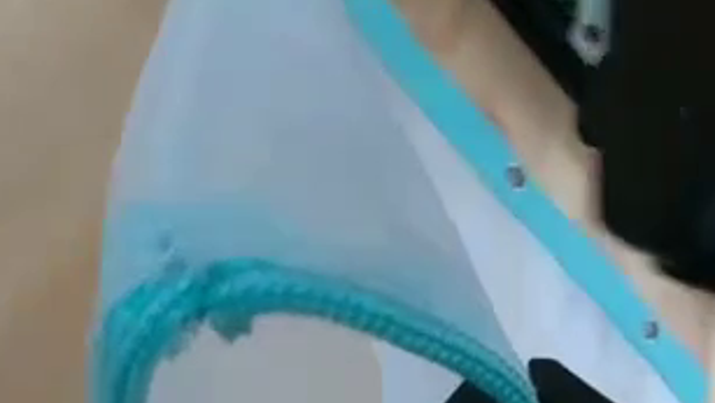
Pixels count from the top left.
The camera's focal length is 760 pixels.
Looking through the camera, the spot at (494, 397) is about 8.4cm away.
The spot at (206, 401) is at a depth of 19.3cm.
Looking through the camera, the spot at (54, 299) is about 17.6cm away.
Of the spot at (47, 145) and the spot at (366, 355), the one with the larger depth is the spot at (366, 355).
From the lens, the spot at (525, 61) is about 34.3cm away.
